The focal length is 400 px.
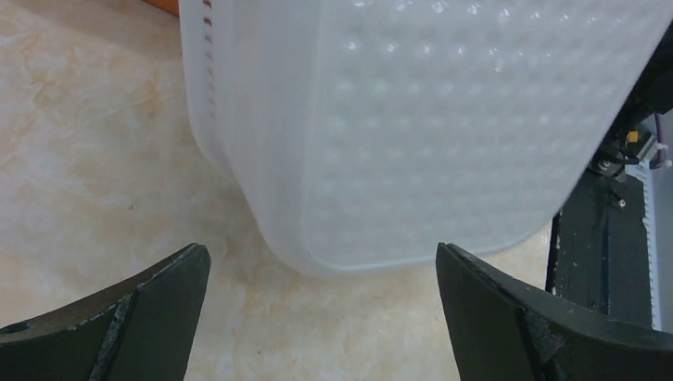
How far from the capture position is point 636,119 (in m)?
0.519

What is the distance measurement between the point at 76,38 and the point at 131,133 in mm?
130

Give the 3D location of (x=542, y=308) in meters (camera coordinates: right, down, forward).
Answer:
(0.045, 0.026, 0.087)

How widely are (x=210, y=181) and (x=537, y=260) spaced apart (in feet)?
1.147

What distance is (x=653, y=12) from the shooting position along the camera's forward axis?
21.7 centimetres

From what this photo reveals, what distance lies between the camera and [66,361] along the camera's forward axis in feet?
0.209

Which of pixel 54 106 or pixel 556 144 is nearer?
pixel 556 144

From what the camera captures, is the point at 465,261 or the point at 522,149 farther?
the point at 522,149

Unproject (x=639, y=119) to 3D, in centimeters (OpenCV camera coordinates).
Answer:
(38.1, -9.0, 51.8)

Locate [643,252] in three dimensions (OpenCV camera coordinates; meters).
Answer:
(0.359, 0.073, 0.476)

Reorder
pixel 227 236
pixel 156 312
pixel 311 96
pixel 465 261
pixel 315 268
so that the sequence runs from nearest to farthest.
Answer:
pixel 156 312, pixel 465 261, pixel 311 96, pixel 315 268, pixel 227 236

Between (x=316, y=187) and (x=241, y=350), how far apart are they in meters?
0.179

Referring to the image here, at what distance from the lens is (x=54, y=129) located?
35.1cm

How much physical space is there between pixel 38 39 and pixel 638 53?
49.8 centimetres

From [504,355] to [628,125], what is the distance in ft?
1.853

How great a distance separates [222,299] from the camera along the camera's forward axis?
1.061 ft

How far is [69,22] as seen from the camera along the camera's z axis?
1.342ft

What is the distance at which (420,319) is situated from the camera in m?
0.366

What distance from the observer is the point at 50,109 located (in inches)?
14.10

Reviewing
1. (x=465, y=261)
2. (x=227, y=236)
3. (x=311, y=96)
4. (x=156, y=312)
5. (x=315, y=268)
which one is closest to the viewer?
(x=156, y=312)

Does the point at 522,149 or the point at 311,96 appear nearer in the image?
the point at 311,96

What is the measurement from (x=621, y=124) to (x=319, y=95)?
51.9 cm

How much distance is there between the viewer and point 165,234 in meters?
0.335
